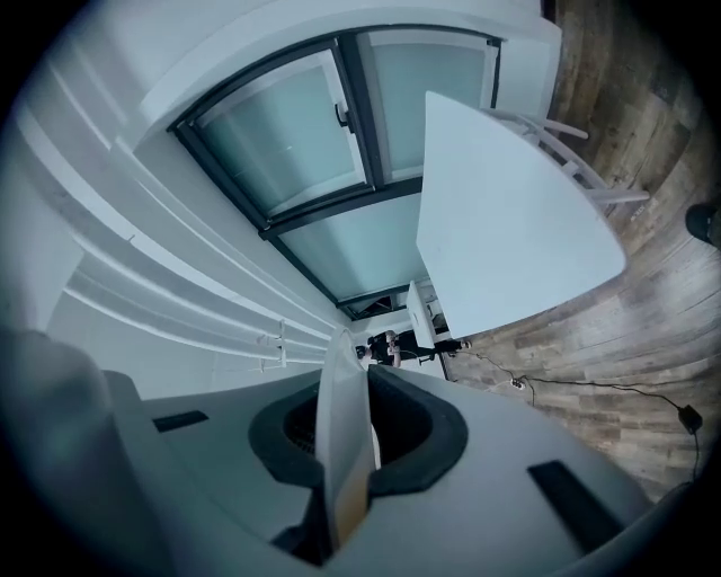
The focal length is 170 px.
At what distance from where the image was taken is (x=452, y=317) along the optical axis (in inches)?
28.40

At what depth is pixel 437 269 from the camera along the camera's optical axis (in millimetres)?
774

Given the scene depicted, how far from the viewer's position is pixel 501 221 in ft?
0.934

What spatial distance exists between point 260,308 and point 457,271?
140.8cm

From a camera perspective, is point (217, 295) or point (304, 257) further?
point (304, 257)

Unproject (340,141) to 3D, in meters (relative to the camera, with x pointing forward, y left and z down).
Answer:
(0.756, 0.118, -0.774)

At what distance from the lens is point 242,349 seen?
37.56 inches

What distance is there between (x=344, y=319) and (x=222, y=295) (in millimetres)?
2062

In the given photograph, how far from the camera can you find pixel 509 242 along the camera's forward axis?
279 mm

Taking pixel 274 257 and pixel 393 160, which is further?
pixel 274 257

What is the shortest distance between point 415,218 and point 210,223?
4.687ft

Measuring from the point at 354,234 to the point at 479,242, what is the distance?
1.143 metres

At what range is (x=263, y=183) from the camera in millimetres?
851

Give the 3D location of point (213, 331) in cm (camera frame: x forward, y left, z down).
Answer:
(77.1, 85.2, 27.0)

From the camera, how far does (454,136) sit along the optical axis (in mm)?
317

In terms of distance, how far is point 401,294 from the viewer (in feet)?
9.509
